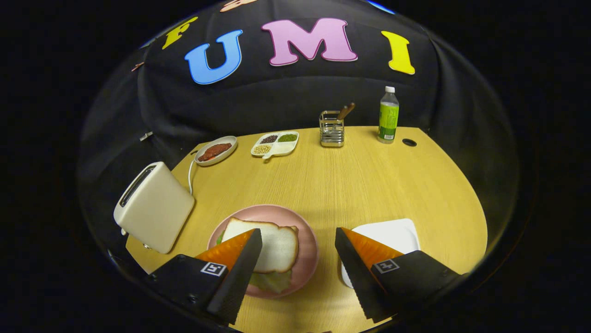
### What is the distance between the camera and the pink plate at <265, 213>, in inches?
11.0 inches.

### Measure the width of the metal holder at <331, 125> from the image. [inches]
2.9 inches.

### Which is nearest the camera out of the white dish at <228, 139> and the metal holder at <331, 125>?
The metal holder.

